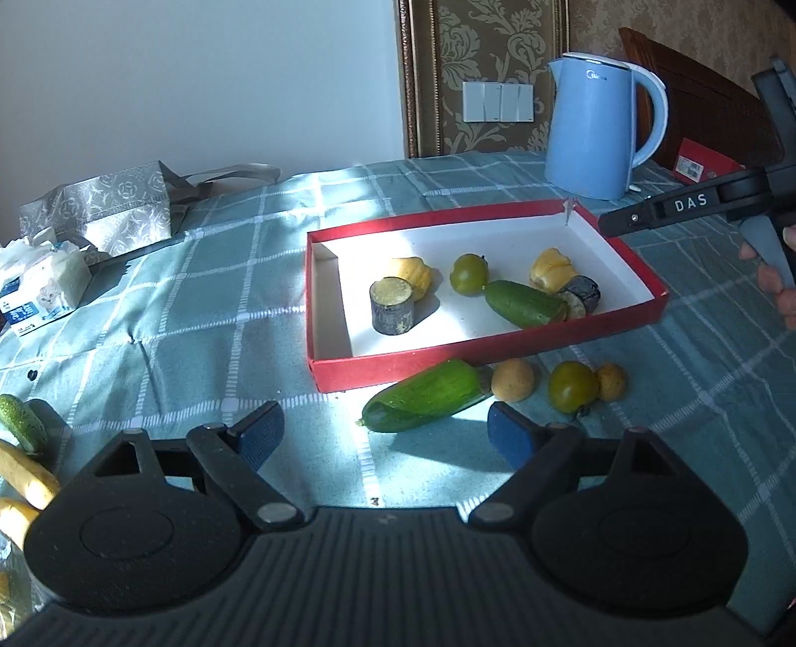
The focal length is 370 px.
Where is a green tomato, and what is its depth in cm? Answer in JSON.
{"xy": [469, 275], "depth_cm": 30.7}
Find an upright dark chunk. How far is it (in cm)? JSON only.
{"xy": [392, 306], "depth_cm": 27.3}
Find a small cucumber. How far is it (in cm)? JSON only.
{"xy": [525, 304], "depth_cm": 27.0}
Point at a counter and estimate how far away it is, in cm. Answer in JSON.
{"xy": [199, 299], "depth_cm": 35.4}
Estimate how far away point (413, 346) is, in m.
0.28
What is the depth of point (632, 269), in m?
0.31
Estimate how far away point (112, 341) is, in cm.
30.8
